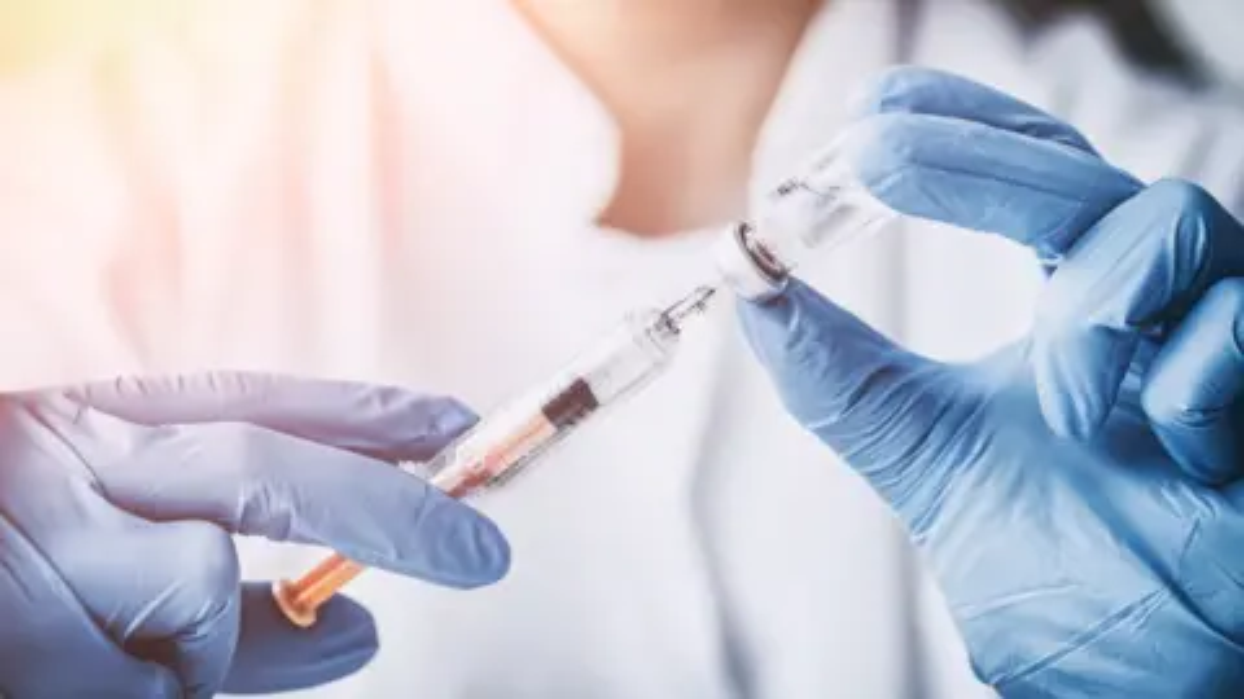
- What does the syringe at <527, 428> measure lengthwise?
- 4.0 inches.
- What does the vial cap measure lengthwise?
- 0.6 inches.
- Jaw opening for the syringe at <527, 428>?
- 0.4 inches.
